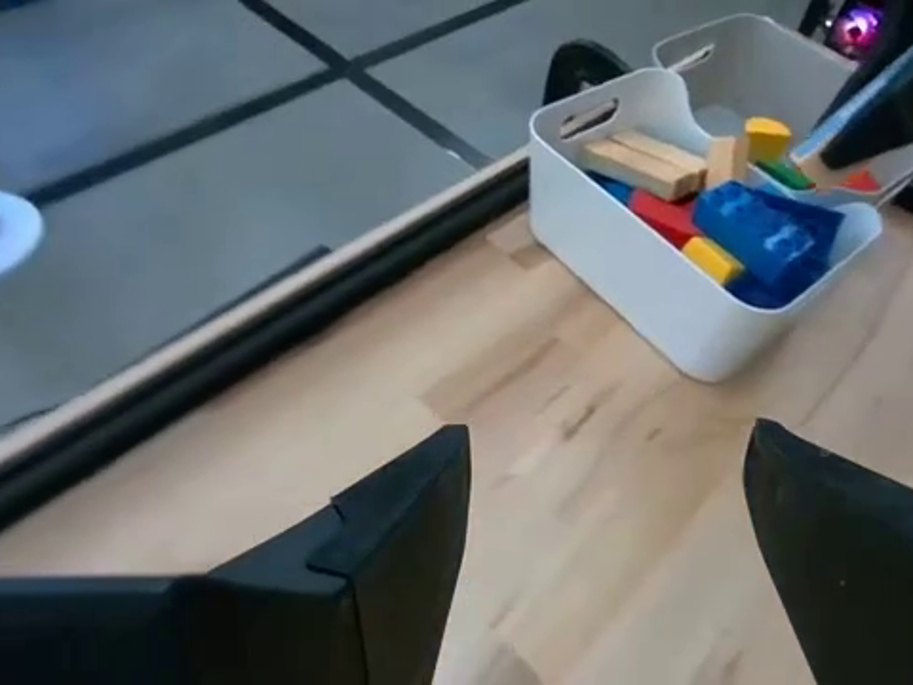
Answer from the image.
[request] Tell the distance of the fingers tips to the red block at 670,217. Answer in meters. Digits only.
[reply] 0.305
